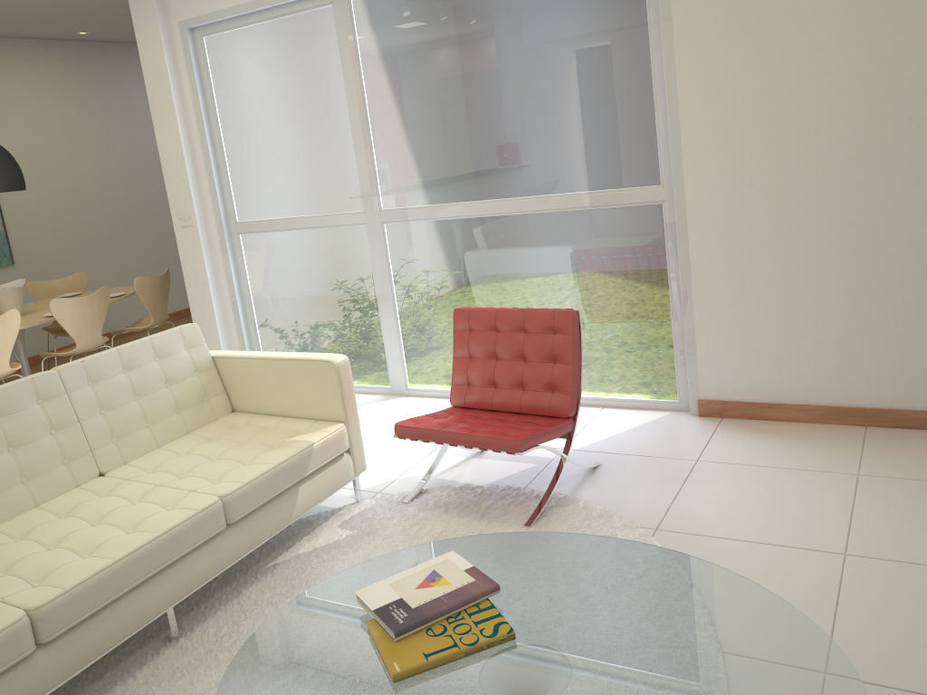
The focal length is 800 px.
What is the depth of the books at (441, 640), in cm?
208.3
